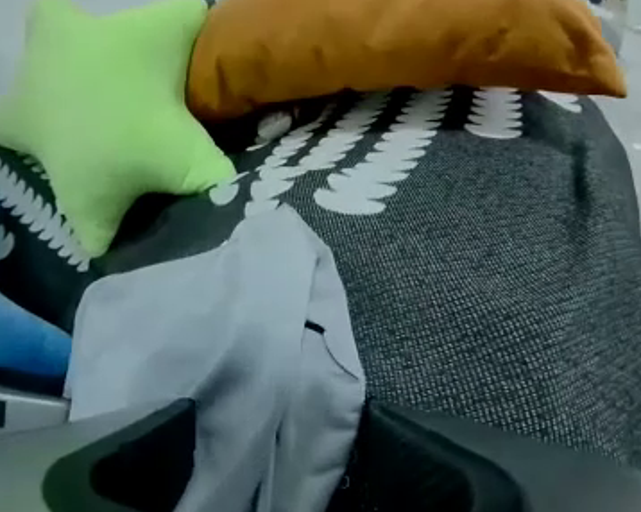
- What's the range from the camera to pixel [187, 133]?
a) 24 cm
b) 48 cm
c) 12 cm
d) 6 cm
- a
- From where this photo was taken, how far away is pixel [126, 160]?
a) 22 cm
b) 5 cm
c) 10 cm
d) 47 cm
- a
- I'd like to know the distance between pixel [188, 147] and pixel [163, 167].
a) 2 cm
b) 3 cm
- b
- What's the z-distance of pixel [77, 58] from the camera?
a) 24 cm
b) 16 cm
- b
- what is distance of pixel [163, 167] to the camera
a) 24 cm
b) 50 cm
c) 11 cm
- a
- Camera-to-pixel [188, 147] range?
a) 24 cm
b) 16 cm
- a
